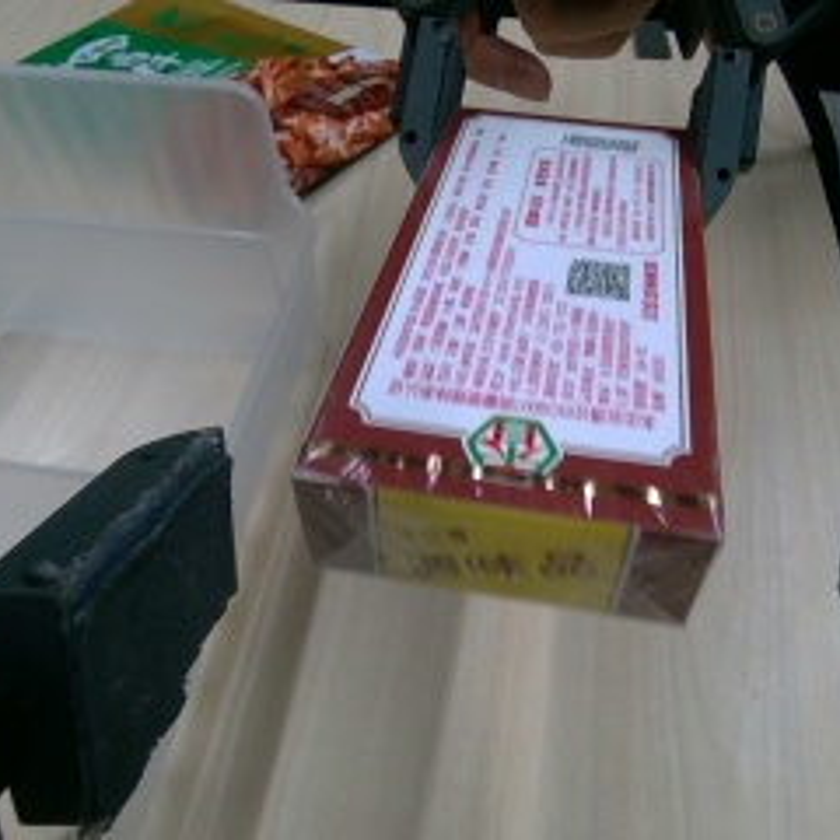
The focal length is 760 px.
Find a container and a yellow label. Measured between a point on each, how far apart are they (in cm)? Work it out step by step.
Container: pixel (22, 253), depth: about 27.0 cm
Yellow label: pixel (460, 544), depth: about 11.6 cm
Difference in the image plane: about 17.8 cm
Depth difference = 27.0 - 11.6 = 15.4 cm
Distance = sqrt(difference in the image plane^2 + depth difference^2) = sqrt(17.8^2 + 15.4^2) = 23.5 cm
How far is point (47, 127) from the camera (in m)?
0.266
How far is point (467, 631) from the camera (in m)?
0.234
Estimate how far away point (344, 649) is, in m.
0.230
